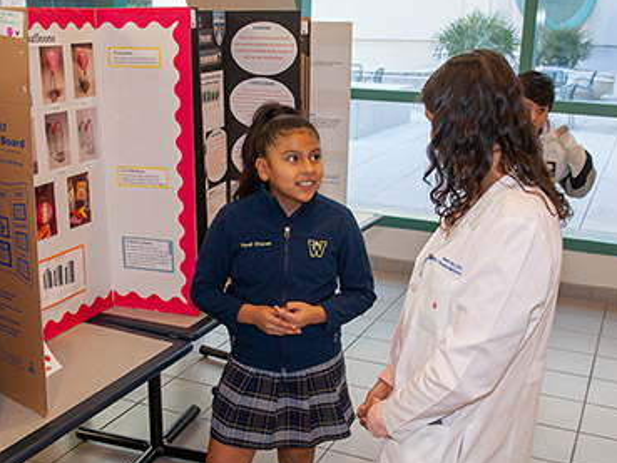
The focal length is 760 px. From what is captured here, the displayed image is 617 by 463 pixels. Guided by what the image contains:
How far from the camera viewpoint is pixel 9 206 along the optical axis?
1.74m

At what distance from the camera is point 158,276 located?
252cm

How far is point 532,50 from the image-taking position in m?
5.40

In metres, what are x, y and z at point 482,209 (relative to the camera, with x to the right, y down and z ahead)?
(0.33, -0.04, 1.46)

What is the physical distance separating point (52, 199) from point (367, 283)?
3.11ft

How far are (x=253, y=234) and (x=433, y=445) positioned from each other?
83 cm

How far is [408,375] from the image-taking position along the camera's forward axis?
1.56 metres

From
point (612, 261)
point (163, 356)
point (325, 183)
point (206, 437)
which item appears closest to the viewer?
point (163, 356)

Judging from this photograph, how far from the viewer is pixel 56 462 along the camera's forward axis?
3.05m

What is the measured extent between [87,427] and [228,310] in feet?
5.14

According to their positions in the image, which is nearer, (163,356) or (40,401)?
(40,401)

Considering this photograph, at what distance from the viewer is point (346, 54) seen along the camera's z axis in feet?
13.6

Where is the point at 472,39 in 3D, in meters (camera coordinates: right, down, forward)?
(1.19, -1.39, 5.70)

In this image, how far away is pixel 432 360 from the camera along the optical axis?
1.43 m

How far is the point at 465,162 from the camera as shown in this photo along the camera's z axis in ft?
4.80

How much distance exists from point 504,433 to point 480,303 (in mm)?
313

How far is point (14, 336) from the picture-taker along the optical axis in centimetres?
181

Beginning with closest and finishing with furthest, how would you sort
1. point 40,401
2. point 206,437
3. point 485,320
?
1. point 485,320
2. point 40,401
3. point 206,437

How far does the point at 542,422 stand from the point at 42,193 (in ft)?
8.15

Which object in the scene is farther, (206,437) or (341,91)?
(341,91)

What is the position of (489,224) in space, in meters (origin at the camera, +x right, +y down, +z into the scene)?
(0.33, -0.01, 1.42)

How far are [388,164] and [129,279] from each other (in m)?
3.88

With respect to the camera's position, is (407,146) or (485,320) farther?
(407,146)
